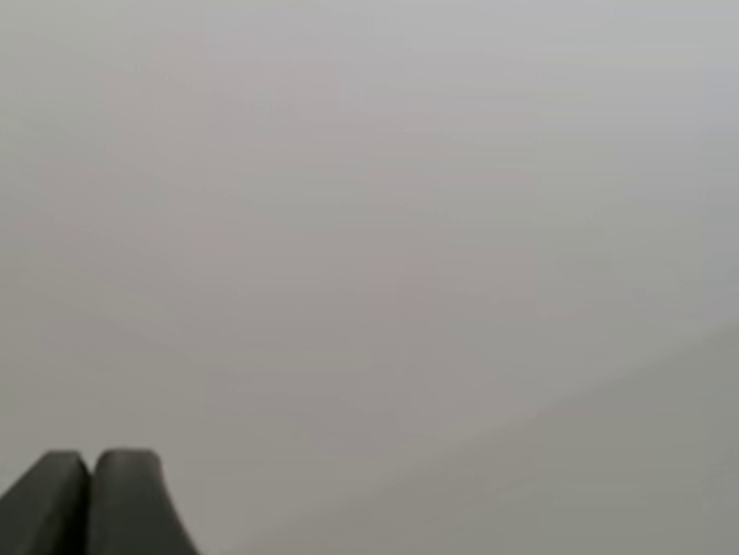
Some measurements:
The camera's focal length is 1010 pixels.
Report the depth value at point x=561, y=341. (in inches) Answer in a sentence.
Point x=561, y=341 is at a depth of 18.2 in.
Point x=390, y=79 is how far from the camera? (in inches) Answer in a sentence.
Point x=390, y=79 lies at roughly 16.6 in from the camera.
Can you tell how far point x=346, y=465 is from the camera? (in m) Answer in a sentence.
Relative to the camera, point x=346, y=465 sits at a depth of 0.457 m.
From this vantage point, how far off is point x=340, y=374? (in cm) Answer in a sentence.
Point x=340, y=374 sits 44.7 cm from the camera.
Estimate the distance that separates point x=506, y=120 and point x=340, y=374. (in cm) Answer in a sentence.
The 3D distance between point x=506, y=120 and point x=340, y=374 comes to 13.0 cm.
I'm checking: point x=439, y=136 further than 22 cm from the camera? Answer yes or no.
yes
